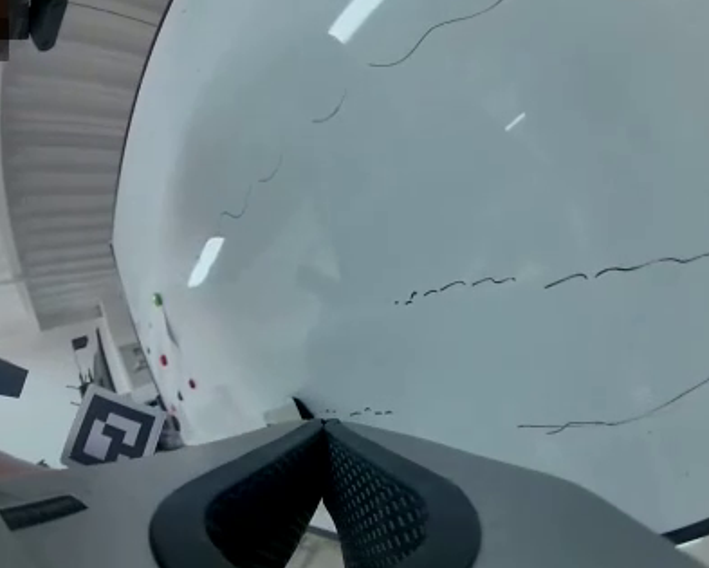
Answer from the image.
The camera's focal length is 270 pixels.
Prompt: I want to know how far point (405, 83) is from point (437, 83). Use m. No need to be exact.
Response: About 0.02m, straight-line.

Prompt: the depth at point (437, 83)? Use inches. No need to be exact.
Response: Its depth is about 5in.

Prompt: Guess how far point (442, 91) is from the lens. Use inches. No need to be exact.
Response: I'd estimate 5in.

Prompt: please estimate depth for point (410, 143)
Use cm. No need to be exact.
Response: It's roughly 16cm from the lens.

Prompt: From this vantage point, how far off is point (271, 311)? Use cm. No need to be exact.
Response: It's roughly 27cm from the lens.

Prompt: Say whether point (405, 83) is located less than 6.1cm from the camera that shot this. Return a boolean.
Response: False

